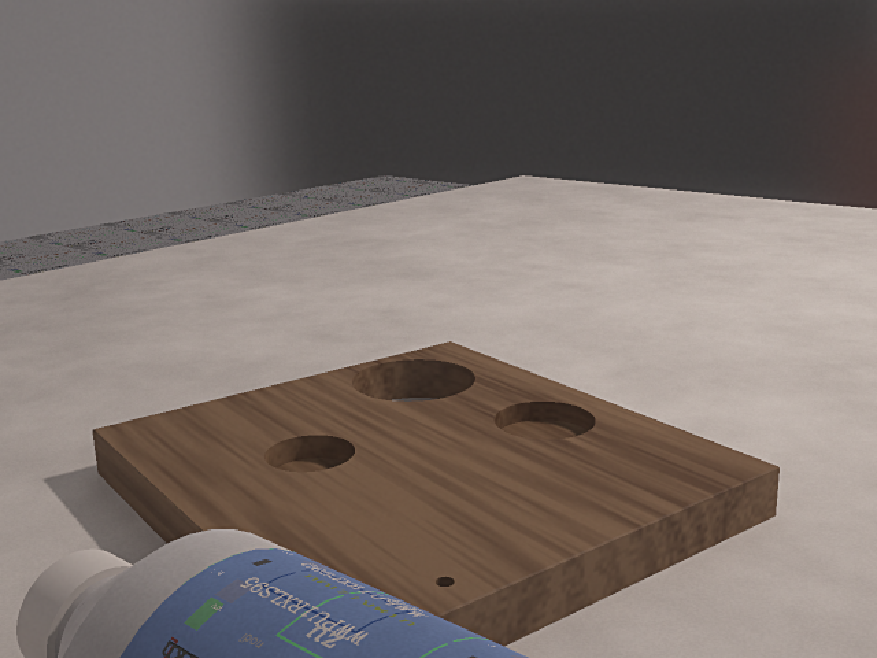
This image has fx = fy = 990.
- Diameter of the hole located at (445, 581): 5 millimetres
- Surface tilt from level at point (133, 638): 38°
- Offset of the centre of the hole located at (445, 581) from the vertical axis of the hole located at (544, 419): 123 millimetres
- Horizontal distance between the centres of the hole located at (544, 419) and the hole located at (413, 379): 72 millimetres
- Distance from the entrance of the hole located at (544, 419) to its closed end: 8 millimetres
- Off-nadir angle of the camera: 73°
